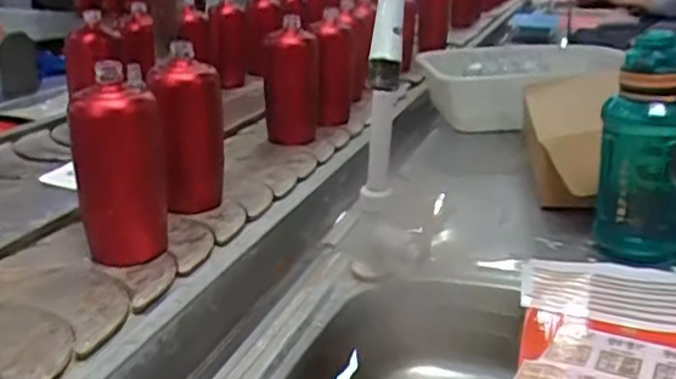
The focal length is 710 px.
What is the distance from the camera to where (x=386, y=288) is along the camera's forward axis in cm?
72.8

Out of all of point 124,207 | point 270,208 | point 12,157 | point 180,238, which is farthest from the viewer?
point 12,157

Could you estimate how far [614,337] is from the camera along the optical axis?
0.60 metres

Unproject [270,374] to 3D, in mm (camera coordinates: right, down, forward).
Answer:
(-54, 149, 572)

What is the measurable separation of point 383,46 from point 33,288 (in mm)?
388

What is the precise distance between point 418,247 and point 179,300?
0.810 feet

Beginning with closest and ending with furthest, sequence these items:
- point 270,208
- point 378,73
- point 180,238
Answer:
point 378,73, point 180,238, point 270,208

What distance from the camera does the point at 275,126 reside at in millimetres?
1104

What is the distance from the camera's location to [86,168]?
2.186 feet

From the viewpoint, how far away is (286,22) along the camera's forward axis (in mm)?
1042

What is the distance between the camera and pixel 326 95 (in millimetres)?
1119

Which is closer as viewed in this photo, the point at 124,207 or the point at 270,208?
the point at 124,207

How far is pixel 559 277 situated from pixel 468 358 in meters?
0.12

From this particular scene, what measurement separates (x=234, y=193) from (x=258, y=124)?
27.3 cm

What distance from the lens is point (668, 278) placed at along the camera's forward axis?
0.71m

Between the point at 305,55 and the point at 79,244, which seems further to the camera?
the point at 305,55

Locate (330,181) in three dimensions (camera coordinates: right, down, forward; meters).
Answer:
(-0.011, -0.011, 0.955)

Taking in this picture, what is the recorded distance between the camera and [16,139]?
102.7 cm

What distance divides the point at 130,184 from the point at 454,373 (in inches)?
14.02

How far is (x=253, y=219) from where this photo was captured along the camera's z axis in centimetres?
81.6

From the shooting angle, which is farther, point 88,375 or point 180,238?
point 180,238

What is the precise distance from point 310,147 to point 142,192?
0.42m

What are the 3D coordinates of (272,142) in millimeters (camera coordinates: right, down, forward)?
(-102, -74, 1115)
